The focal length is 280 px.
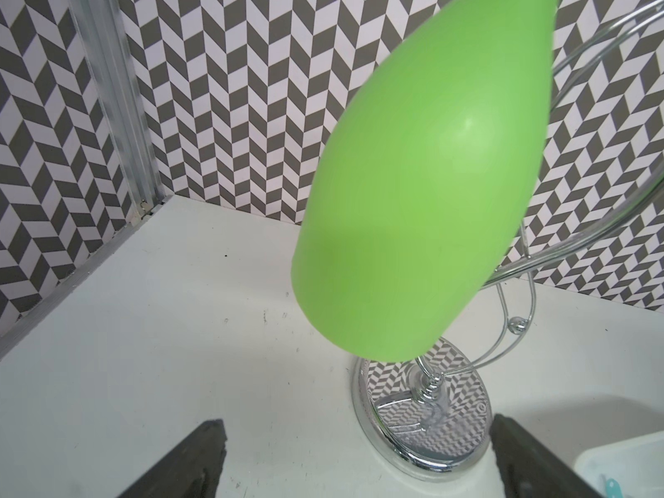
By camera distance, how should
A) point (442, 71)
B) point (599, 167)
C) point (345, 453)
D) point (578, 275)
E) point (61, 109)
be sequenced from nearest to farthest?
point (442, 71)
point (345, 453)
point (61, 109)
point (599, 167)
point (578, 275)

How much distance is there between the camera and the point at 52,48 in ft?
1.011

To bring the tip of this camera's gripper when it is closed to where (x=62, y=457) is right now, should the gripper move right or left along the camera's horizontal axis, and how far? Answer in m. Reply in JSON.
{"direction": "left", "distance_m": 0.204}

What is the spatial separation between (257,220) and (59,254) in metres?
0.250

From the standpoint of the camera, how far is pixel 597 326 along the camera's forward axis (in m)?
0.456

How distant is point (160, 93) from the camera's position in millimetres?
391

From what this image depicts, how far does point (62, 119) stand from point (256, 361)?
1.117ft

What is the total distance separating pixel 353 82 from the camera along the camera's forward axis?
36.5 cm

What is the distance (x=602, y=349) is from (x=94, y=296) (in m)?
0.693

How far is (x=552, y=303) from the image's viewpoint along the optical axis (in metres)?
0.474

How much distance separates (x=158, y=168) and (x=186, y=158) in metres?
0.053

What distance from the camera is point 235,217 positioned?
1.537 feet

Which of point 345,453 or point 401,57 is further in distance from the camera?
point 345,453

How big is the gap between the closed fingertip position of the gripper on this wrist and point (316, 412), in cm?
19.5

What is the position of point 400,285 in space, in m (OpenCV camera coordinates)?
(0.023, 0.012, 0.094)

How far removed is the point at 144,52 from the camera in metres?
0.365

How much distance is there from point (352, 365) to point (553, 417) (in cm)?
24.3

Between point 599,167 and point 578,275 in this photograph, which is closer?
point 599,167

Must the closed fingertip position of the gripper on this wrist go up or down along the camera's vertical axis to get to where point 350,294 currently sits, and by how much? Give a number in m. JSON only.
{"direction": "up", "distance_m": 0.038}

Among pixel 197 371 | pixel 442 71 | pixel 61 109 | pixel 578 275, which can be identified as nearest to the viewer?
pixel 442 71

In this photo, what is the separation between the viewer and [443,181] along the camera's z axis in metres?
0.077

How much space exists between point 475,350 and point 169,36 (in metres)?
0.533

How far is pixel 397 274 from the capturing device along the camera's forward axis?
0.301 feet

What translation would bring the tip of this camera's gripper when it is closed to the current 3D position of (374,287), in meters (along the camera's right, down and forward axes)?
(0.013, -0.042, 0.004)

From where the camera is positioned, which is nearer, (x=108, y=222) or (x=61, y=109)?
(x=61, y=109)

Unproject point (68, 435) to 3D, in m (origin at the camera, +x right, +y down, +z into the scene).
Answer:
(-0.206, 0.137, 0.215)

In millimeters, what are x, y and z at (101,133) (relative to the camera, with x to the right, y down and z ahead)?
(-305, -142, 381)
